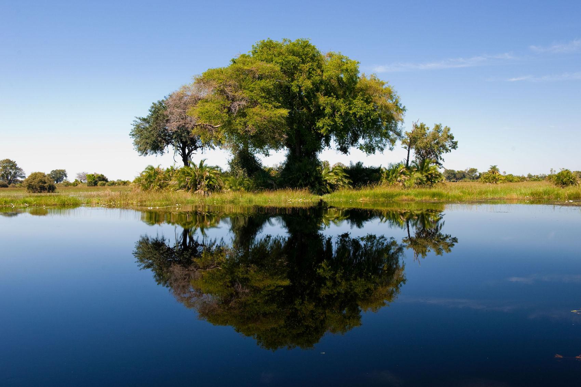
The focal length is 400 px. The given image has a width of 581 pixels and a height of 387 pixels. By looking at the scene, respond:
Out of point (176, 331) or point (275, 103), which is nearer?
point (176, 331)

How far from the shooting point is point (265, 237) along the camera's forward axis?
11.9m

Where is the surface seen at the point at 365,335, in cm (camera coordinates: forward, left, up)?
(488, -91, -172)

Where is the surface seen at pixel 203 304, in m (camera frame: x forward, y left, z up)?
(5.94, 1.28, -1.63)

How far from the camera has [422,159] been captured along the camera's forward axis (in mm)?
54031

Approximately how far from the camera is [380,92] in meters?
35.7

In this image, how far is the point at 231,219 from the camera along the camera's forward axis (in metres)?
16.8

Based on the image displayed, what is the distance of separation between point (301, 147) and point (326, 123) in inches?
188

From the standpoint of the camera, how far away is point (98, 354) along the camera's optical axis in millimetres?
4418

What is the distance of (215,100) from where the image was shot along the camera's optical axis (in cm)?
3038

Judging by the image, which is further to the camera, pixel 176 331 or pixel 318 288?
pixel 318 288

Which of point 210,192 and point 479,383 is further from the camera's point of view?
point 210,192

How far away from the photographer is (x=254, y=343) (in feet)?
15.6

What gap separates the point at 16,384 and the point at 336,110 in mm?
29688

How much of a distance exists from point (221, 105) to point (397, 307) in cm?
2654

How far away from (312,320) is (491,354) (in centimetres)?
211

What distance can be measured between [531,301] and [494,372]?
270 centimetres

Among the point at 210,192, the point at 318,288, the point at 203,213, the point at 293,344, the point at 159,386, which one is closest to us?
the point at 159,386

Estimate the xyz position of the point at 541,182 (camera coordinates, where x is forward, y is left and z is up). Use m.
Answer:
(42.81, -26.66, 1.16)

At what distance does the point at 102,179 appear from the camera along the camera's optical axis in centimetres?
6294

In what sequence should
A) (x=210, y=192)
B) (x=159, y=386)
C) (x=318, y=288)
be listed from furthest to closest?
(x=210, y=192), (x=318, y=288), (x=159, y=386)

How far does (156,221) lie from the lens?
16.1 meters

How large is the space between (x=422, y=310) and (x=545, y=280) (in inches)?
125
